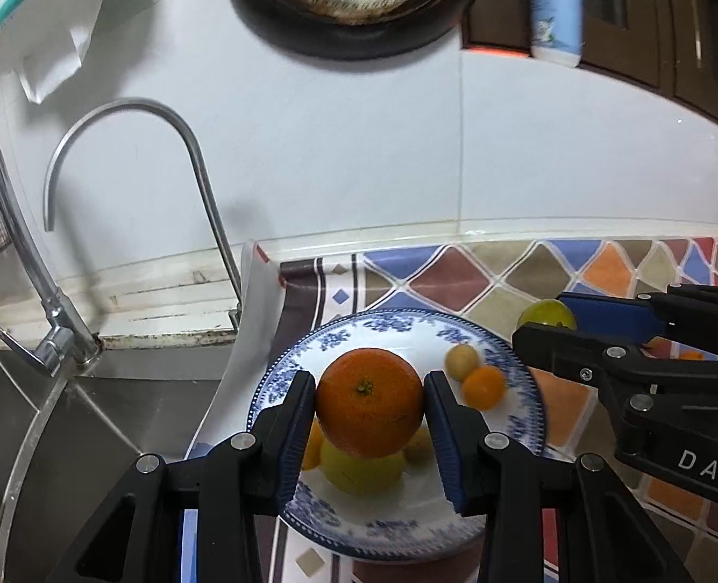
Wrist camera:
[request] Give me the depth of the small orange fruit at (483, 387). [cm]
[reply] 21.5
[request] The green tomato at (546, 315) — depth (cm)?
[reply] 13.2
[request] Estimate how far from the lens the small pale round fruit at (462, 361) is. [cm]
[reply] 24.1
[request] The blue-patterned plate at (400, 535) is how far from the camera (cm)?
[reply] 15.2
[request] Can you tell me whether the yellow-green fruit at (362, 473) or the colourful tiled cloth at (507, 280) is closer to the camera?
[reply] yellow-green fruit
